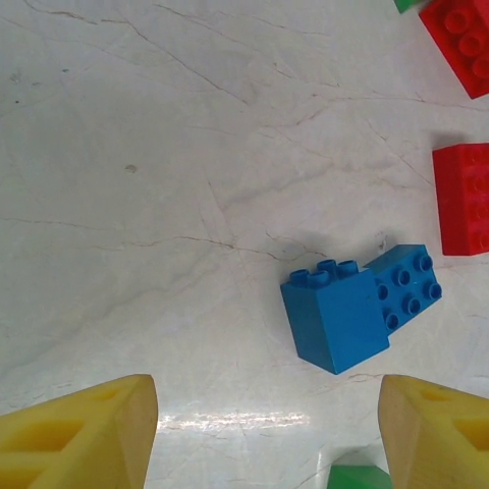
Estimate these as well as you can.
The square blue brick seen at (330, 303) sits, compared with the blue lego seen at (405, 279), to the left in the photo.
In image terms, the vertical direction the green lego seen at (360, 473) must move to reach the blue lego seen at (405, 279) is up.
to line up with the gripper, the green lego seen at (360, 473) should go in the frame to the left.
